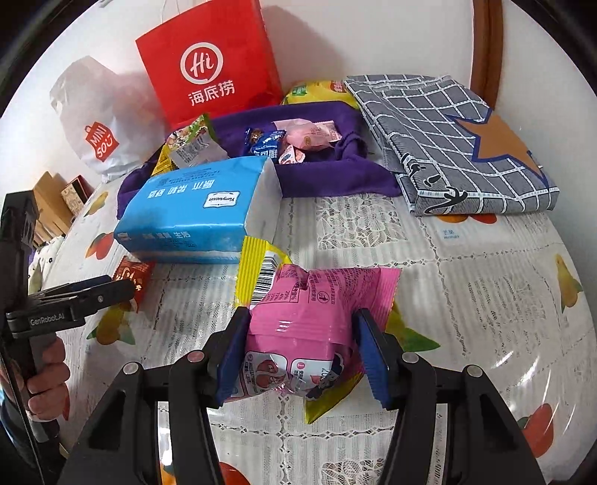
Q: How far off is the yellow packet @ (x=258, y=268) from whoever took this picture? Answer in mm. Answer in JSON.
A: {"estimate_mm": 130}
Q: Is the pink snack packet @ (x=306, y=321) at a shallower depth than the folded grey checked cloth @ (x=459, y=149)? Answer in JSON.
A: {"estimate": true}
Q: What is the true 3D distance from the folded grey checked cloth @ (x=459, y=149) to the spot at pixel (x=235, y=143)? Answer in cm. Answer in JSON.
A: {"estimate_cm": 33.1}
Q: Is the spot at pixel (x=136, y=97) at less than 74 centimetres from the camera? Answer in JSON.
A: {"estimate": true}
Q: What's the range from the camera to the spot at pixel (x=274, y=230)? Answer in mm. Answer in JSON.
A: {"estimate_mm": 201}
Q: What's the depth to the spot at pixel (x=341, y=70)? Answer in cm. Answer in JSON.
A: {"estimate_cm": 36.3}
